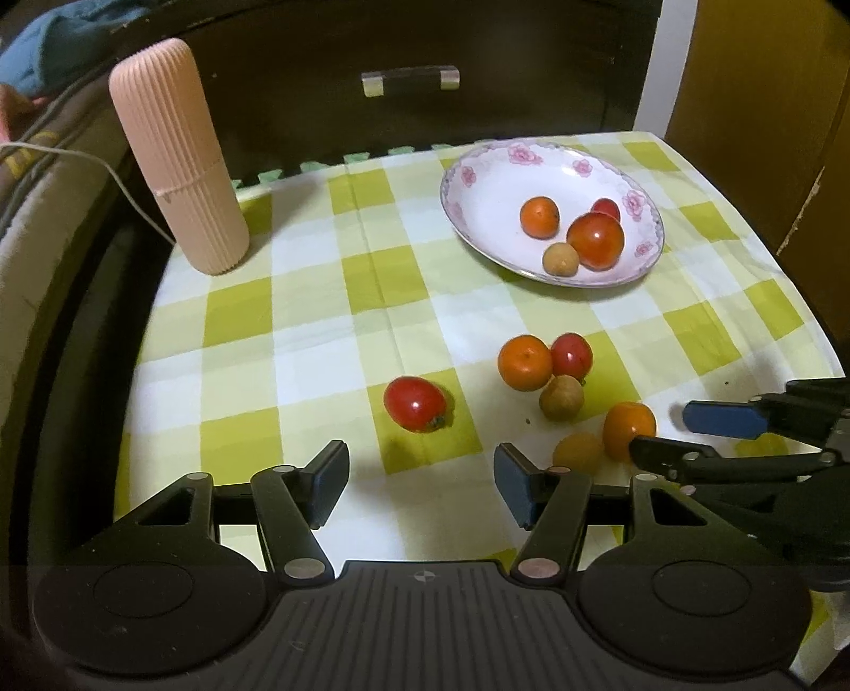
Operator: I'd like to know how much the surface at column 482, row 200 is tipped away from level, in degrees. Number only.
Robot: 17
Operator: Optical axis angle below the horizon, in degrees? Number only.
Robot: 57
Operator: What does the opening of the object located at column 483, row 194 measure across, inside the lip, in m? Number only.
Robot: 0.170
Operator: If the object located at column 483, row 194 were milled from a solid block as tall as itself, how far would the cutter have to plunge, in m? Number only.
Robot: 0.029
